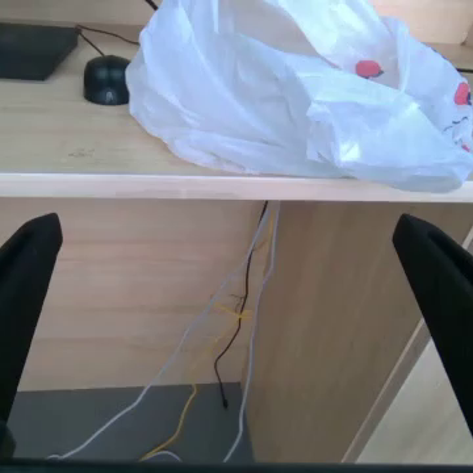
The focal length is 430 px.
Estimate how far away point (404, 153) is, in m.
0.23
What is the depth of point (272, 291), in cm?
85.2
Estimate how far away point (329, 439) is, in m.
0.64
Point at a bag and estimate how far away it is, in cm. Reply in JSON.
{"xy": [305, 92], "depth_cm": 21.6}
